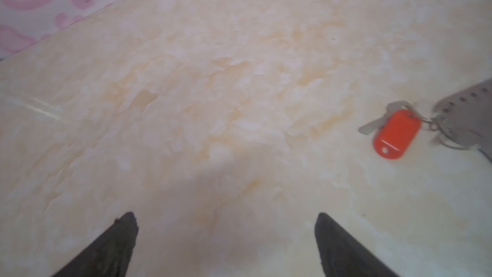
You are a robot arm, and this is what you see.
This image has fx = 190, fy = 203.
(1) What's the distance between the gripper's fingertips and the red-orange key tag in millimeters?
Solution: ~175 mm
